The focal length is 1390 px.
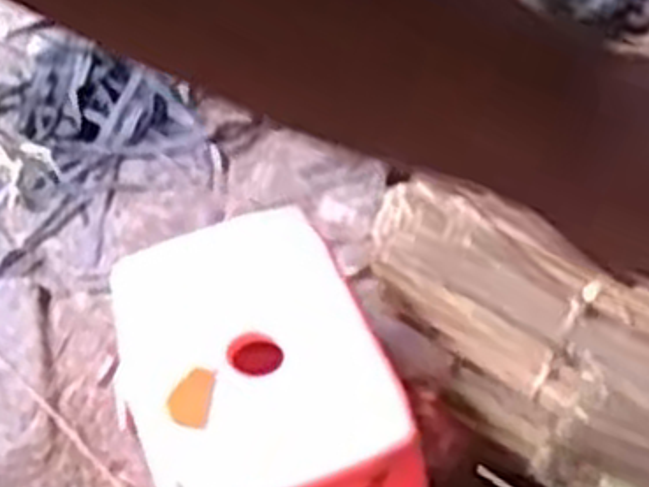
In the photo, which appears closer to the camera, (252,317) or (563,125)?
(563,125)

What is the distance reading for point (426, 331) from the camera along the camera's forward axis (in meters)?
1.12

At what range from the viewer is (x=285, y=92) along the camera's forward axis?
374 mm

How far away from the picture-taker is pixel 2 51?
4.837 feet

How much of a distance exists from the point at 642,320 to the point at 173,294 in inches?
14.29

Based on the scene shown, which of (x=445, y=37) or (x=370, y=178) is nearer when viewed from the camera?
(x=445, y=37)

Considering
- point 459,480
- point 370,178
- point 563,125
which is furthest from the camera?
point 370,178

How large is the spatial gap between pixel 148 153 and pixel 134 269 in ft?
0.89

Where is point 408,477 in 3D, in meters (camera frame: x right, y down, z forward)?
(0.062, 0.171, 1.018)

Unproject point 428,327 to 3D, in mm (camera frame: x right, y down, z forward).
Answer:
(84, 68, 1122)

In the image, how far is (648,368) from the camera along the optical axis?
104.4cm

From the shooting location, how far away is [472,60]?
33.9cm

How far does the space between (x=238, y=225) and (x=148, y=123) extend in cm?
31.5

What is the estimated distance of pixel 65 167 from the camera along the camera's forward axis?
54.06 inches

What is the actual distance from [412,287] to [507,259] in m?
0.08

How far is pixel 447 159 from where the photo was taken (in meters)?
0.36

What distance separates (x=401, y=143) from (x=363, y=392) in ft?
2.17

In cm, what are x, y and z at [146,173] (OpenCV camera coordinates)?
(-17.5, -6.9, 136.6)

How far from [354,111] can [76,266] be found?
3.112 ft

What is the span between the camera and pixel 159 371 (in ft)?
3.41

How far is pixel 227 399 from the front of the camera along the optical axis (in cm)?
101.3

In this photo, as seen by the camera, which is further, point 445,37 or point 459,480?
point 459,480

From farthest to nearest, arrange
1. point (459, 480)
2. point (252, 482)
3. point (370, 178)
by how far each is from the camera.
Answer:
point (370, 178)
point (459, 480)
point (252, 482)
